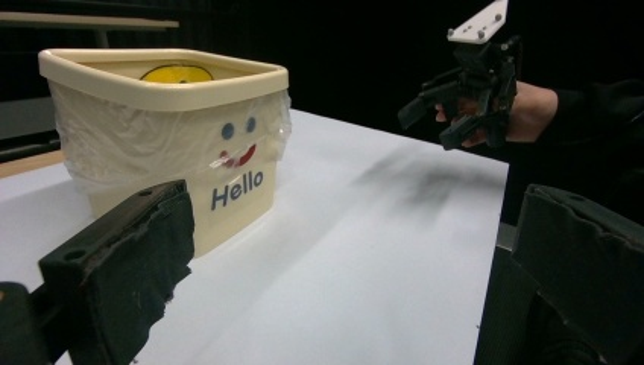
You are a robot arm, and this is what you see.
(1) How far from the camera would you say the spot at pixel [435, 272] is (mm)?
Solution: 296mm
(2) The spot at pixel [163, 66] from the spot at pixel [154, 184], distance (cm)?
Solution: 17.6cm
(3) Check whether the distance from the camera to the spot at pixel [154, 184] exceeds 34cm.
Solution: no
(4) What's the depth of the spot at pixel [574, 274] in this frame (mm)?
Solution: 71mm
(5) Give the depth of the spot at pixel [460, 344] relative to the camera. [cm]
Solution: 23.1cm
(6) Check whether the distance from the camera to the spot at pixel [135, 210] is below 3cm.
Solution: no
